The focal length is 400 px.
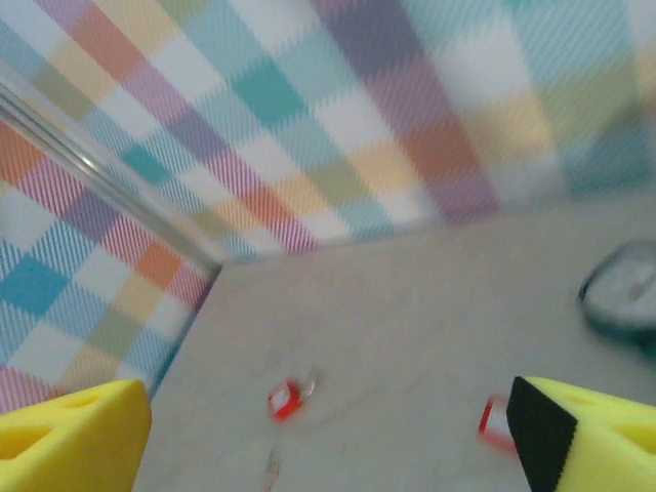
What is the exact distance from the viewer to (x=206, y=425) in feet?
2.135

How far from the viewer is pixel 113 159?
2.603 ft

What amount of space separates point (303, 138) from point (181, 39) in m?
0.208

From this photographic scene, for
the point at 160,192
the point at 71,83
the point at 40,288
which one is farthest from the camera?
the point at 160,192

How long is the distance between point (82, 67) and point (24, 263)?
1.187 feet

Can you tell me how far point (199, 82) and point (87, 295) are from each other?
1.607 feet

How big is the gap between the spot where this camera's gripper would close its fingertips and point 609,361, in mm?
405

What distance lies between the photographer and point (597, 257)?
1.484ft

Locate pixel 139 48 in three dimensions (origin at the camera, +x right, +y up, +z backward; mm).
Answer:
(-258, 280, -562)

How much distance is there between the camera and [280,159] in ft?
2.135

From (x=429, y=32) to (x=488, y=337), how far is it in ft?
1.140

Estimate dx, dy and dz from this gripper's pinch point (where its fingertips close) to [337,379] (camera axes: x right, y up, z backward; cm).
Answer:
(1.9, -14.8, -46.4)

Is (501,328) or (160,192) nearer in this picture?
(501,328)

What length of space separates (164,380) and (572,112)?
815 mm

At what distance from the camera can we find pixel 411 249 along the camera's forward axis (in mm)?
634

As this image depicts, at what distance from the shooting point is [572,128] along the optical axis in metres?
0.459

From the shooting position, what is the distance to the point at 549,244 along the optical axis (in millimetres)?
497

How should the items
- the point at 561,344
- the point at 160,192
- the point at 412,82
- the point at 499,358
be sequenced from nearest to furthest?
the point at 561,344
the point at 499,358
the point at 412,82
the point at 160,192

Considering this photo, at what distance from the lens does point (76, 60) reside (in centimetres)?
61.5

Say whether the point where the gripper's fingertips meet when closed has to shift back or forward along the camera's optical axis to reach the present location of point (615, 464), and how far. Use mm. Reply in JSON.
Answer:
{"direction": "back", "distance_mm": 32}

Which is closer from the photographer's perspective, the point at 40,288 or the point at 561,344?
the point at 561,344

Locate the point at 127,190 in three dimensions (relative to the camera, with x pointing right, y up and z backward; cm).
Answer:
(-41.5, 12.2, -85.0)

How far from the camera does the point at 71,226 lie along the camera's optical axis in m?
0.785

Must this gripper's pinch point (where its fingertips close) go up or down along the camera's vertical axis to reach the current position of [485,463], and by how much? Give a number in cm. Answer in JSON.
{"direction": "down", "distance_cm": 17.6}

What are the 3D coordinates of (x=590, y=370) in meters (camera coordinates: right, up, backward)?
(0.260, -0.119, -0.387)

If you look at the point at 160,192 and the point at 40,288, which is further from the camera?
the point at 160,192

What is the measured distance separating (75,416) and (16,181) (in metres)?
0.841
